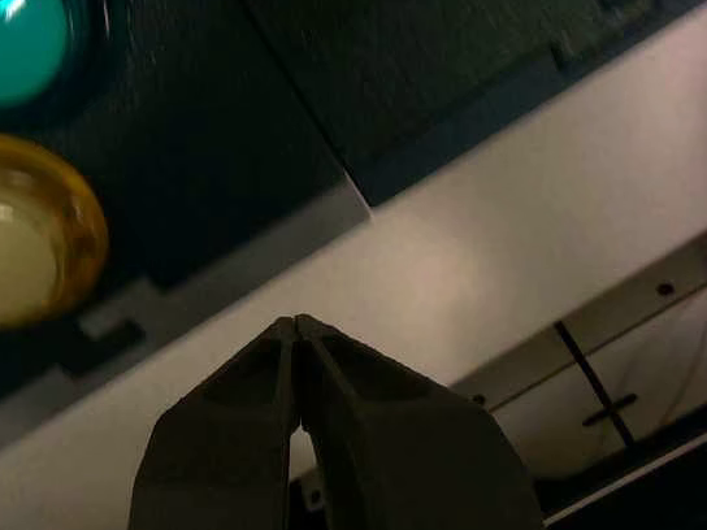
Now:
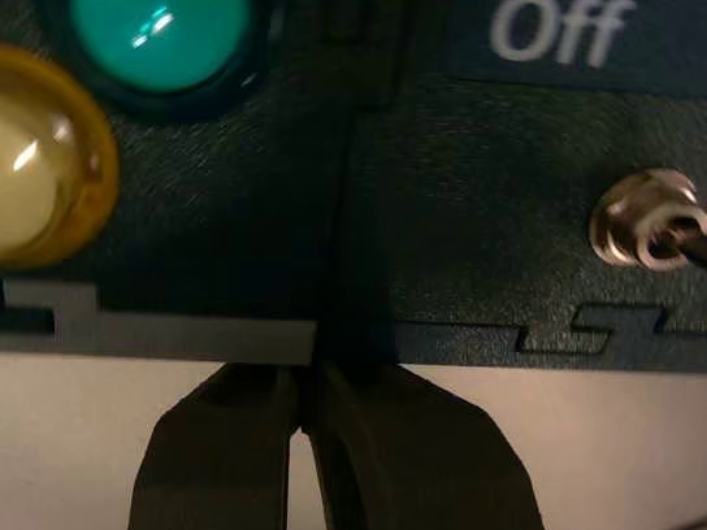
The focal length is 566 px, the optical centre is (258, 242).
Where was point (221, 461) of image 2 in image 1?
on the gripper
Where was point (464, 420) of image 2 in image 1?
on the gripper
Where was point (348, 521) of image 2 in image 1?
on the gripper
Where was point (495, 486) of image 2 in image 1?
on the gripper
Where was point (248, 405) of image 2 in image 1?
on the gripper
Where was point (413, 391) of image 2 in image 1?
on the gripper
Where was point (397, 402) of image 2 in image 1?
on the gripper
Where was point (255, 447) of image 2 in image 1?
on the gripper
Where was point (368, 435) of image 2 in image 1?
on the gripper
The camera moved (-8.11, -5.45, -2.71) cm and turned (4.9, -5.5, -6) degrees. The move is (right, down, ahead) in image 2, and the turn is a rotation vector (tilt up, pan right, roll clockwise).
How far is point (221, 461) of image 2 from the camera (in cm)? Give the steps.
In image 1: it moves with the camera, so can't triangulate
Estimated depth ≈ 7.3 cm
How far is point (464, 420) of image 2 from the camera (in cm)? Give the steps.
In image 1: it moves with the camera, so can't triangulate
Estimated depth ≈ 8.1 cm
